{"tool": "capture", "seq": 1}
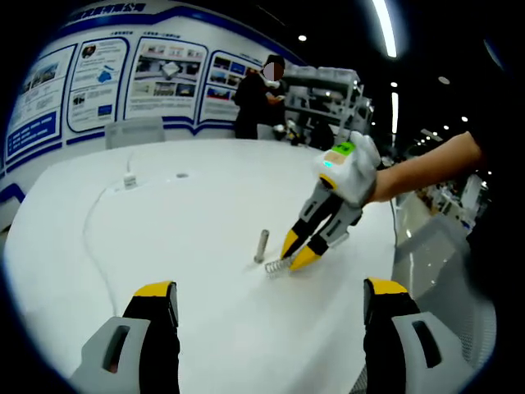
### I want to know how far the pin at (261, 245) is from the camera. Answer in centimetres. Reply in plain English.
The pin at (261, 245) sits 24.8 cm from the camera.

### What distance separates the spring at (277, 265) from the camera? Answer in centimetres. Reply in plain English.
Along the camera's viewing axis, the spring at (277, 265) is 25.6 cm out.

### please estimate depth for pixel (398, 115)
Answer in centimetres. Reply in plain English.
The distance between the lens and pixel (398, 115) is 328.8 cm.

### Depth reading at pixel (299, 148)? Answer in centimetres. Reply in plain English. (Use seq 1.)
Pixel (299, 148) appears at a camera distance of 151.5 cm.

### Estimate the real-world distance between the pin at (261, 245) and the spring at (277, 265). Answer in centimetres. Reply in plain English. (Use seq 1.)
distance from the pin at (261, 245) to the spring at (277, 265) is roughly 4.2 cm

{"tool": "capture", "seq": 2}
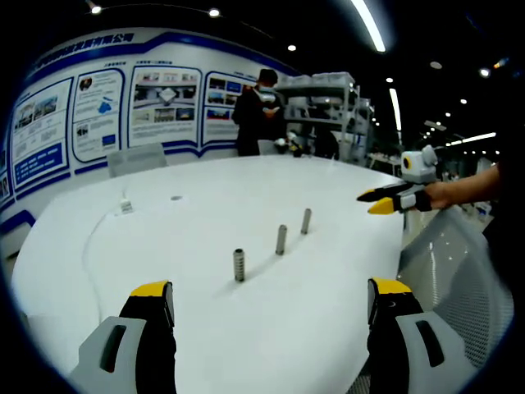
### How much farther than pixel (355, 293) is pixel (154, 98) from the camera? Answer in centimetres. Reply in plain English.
The additional distance from the camera to pixel (154, 98), beyond pixel (355, 293), is 124.5 cm.

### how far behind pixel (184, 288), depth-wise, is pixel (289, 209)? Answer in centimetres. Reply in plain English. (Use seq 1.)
Relative to pixel (184, 288), pixel (289, 209) is further back by 25.5 cm.

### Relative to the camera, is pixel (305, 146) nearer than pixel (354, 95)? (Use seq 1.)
yes

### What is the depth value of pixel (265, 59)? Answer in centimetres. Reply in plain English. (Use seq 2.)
The camera's distance to pixel (265, 59) comes out to 232.0 cm.

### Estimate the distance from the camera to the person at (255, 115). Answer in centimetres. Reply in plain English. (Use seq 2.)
Relative to the camera, the person at (255, 115) sits at a depth of 148.5 cm.

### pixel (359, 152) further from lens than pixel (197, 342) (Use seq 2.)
yes

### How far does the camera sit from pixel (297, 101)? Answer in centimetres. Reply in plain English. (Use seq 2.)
Measured from the camera, pixel (297, 101) is 303.8 cm away.

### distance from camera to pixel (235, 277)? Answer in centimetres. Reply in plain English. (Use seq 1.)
The z-distance from the camera to pixel (235, 277) is 22.9 cm.

